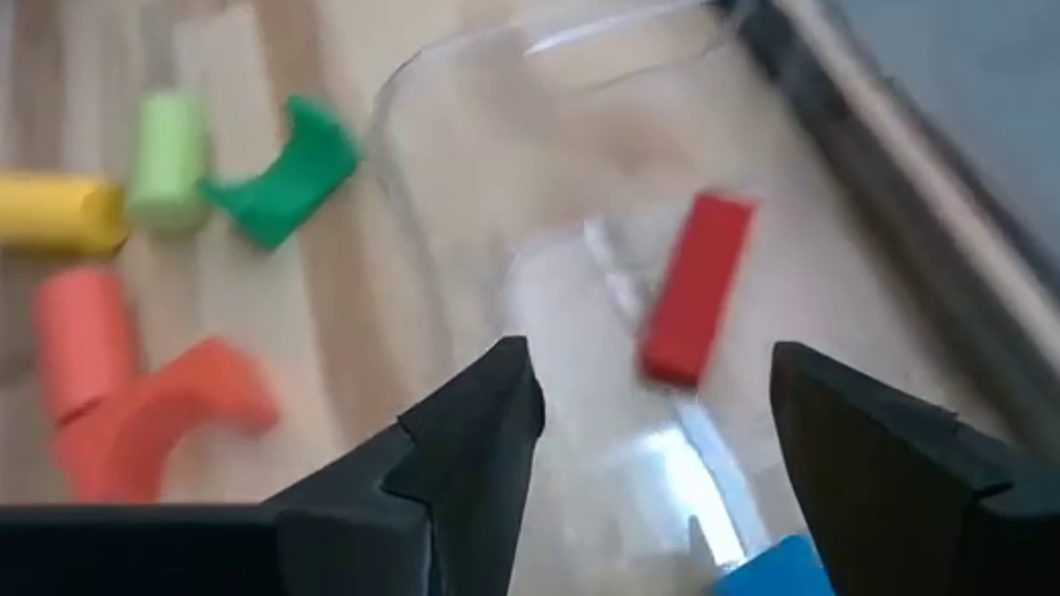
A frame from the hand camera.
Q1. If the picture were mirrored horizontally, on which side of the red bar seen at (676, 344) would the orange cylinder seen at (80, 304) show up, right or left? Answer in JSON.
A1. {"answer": "right"}

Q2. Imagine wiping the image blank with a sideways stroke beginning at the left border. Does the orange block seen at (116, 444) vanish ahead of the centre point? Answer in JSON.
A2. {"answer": "yes"}

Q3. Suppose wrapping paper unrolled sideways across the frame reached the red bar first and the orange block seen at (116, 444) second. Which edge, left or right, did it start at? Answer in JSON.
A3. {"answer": "right"}

